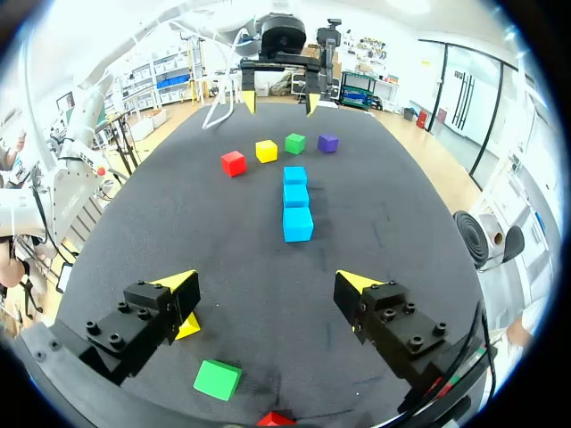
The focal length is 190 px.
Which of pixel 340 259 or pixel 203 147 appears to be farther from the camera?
pixel 203 147

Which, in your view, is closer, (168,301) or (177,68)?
(168,301)

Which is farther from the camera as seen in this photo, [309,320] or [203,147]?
[203,147]

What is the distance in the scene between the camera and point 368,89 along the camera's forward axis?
10.680 ft

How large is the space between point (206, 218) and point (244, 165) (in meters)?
0.12

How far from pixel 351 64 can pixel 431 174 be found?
3133 millimetres

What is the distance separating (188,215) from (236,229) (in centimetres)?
7.8

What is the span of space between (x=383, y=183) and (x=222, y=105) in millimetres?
604

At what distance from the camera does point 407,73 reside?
2.87m

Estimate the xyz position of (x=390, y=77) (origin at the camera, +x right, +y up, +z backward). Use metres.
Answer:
(2.860, 3.169, -3.089)

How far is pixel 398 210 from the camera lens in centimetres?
26.1

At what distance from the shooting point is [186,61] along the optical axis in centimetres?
292.7

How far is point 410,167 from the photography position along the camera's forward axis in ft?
1.18

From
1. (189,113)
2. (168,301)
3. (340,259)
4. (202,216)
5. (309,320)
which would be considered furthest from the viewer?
(189,113)

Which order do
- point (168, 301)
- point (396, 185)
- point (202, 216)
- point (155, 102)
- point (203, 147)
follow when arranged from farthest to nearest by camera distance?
point (155, 102), point (203, 147), point (396, 185), point (202, 216), point (168, 301)

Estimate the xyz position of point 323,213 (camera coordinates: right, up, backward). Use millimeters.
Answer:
(70, -9, -257)

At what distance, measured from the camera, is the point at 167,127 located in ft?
8.27

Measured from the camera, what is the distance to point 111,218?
0.24 metres

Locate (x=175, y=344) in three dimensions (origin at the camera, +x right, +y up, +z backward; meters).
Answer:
(-0.097, -0.137, -0.131)

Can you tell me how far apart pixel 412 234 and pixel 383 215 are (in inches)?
2.32

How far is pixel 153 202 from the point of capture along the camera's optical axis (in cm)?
26.8

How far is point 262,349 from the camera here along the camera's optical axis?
5.41 inches

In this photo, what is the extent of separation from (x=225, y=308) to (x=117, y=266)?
16.7cm
